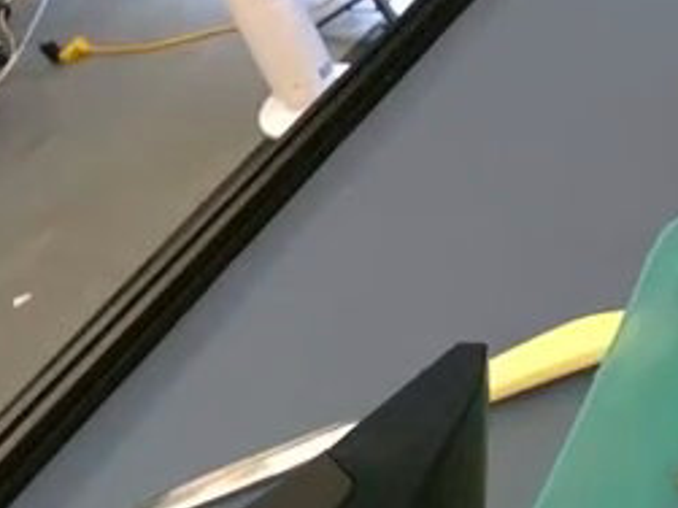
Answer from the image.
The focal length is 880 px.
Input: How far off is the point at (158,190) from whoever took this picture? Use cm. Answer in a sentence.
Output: Looking through the camera, the point at (158,190) is about 223 centimeters away.
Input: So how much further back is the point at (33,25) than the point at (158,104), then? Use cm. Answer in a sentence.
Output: The distance from the camera to the point at (33,25) exceeds that to the point at (158,104) by 81 centimeters.
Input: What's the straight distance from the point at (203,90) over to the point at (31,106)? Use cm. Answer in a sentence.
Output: The straight-line distance between the point at (203,90) and the point at (31,106) is 64 centimeters.
